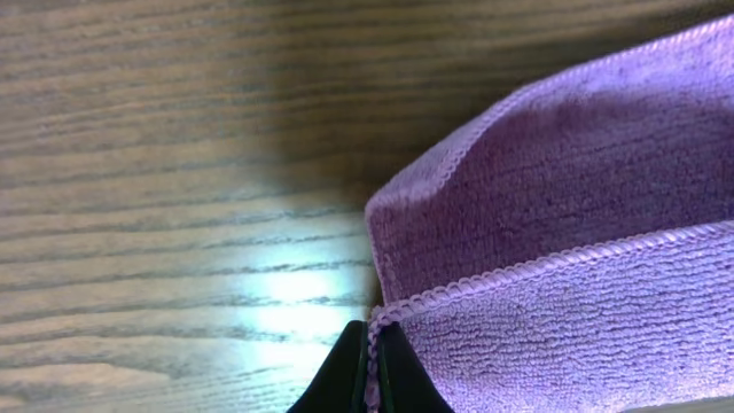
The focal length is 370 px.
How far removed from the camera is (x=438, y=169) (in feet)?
0.449

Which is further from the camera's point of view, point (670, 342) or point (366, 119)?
point (670, 342)

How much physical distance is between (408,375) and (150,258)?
0.119m

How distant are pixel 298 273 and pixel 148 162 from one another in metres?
0.068

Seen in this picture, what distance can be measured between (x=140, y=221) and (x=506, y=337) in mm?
149

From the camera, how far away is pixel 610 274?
153 mm

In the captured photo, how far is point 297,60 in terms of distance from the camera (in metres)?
0.127

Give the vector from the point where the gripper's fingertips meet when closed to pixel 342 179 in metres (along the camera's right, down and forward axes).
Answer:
(-0.009, -0.044, 0.043)

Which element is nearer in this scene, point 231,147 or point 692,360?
point 231,147

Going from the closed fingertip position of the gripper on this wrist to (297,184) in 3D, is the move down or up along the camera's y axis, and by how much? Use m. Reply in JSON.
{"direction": "up", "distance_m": 0.042}

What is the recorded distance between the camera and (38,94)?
0.126 metres

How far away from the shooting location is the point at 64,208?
0.444 ft

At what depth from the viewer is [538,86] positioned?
0.131 metres

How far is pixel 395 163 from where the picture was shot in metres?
0.138

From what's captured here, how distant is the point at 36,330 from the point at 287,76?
14.1cm

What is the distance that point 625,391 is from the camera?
157 millimetres

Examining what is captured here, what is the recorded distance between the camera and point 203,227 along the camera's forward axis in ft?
0.458

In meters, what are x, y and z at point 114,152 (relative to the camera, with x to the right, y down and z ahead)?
(-0.091, -0.020, 0.131)

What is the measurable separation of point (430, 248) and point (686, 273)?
10.8 cm

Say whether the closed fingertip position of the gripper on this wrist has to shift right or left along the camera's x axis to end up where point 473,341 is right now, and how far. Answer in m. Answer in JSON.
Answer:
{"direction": "right", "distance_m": 0.042}

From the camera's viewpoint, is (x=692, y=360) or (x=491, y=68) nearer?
(x=491, y=68)

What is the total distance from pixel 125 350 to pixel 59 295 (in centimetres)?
3.3

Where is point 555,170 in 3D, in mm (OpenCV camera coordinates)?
(71, -14, 141)

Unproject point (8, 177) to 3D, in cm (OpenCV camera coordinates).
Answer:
(-12.9, -1.1, 13.2)

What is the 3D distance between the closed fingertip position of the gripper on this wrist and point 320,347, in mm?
67
